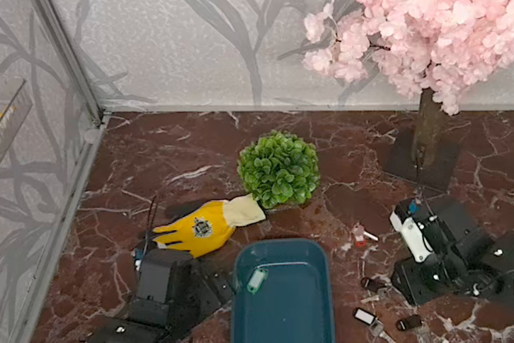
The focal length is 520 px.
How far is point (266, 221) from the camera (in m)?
1.037
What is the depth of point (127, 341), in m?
0.582
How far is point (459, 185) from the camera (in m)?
1.097
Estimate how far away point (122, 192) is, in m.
1.089
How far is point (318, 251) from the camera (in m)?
0.923
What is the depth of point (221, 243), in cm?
99.8
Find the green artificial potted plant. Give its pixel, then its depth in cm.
(280, 168), 95.5 cm
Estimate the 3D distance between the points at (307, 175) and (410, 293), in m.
0.314
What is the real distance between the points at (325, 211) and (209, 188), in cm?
25.1
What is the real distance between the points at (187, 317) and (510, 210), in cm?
67.3
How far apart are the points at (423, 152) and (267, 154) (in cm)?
33.5
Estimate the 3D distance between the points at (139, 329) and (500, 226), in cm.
71.6
